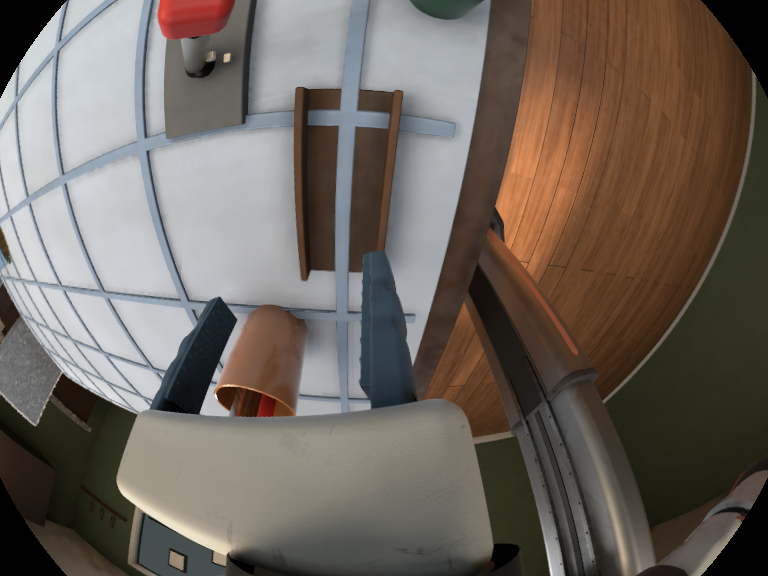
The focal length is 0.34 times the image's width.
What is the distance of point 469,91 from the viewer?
18.5 centimetres

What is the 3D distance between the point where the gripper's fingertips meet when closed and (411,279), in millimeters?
185

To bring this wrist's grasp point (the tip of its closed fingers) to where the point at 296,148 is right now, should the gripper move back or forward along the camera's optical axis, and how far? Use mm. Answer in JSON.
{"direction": "forward", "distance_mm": 56}

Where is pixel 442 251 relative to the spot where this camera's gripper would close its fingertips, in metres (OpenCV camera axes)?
(0.077, -0.034, 0.158)

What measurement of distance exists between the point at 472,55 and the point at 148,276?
20.08 inches

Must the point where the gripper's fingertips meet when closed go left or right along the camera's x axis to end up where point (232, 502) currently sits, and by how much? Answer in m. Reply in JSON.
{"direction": "left", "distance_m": 0.027}

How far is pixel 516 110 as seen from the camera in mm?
199

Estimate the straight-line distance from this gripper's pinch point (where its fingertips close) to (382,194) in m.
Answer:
0.12

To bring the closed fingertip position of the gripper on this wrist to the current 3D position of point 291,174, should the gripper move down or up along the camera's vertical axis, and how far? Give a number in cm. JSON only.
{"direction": "up", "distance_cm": 10.4}

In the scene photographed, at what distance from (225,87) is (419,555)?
30.3 centimetres

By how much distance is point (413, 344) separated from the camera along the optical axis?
393 millimetres

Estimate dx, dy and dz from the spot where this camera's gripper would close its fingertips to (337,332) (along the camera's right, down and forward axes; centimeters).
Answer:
(-5.8, 7.2, 22.4)

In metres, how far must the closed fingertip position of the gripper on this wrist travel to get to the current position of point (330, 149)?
0.15

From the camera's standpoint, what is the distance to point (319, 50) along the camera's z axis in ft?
0.51

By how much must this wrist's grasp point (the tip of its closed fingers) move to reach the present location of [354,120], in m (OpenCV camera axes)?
(-0.018, -0.142, 0.061)

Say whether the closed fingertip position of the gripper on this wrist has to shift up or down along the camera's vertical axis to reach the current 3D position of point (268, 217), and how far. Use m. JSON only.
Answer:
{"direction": "up", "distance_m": 0.068}

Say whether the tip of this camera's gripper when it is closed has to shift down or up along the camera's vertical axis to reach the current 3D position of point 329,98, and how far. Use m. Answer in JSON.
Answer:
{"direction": "up", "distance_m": 0.160}

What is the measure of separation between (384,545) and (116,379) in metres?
1.10

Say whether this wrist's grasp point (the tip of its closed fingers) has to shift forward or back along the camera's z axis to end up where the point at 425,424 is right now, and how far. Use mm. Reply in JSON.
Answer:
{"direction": "back", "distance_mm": 89}

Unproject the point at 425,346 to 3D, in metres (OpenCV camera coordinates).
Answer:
(0.068, 0.096, 0.411)
